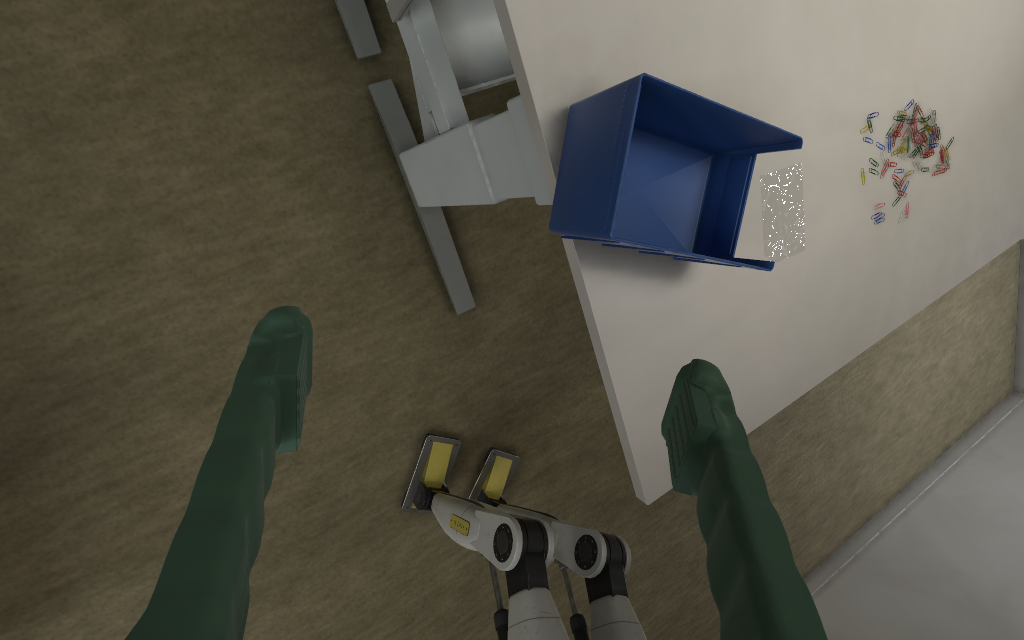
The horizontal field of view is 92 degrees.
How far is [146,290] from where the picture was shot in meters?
1.025

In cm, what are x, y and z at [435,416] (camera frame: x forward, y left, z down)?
(136.5, 21.2, 26.7)

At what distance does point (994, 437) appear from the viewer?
2.756 meters

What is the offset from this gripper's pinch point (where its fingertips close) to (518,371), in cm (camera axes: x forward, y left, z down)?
(127.8, -2.5, 13.3)

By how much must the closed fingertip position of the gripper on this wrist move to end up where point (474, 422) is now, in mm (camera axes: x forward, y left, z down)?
(1247, 103, 277)

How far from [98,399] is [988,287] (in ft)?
12.313

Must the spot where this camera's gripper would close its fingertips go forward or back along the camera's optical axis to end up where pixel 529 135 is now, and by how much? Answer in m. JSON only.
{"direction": "forward", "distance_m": 0.425}

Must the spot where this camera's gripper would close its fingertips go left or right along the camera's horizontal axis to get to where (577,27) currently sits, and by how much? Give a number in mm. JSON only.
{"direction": "right", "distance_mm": 77}

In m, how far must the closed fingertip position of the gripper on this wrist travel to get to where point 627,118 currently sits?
0.359

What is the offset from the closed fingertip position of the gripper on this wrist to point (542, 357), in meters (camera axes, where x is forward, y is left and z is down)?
(1.305, -0.097, 0.094)

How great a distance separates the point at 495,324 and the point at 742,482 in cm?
127.5

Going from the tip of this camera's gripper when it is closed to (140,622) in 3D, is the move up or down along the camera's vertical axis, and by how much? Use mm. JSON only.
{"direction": "down", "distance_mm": 23}

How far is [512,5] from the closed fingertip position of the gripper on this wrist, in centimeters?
47.1

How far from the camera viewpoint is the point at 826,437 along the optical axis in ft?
7.286

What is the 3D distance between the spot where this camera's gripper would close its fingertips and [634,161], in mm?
497

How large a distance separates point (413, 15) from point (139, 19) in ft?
1.924

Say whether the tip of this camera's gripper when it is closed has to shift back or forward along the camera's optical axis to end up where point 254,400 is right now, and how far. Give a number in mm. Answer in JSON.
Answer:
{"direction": "back", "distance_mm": 56}

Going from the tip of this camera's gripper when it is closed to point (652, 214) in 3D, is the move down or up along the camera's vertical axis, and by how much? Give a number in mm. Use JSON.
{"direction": "up", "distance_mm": 153}

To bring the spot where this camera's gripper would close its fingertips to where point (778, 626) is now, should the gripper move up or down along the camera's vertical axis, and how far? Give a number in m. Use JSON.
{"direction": "down", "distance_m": 0.033}

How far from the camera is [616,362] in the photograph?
0.652 meters
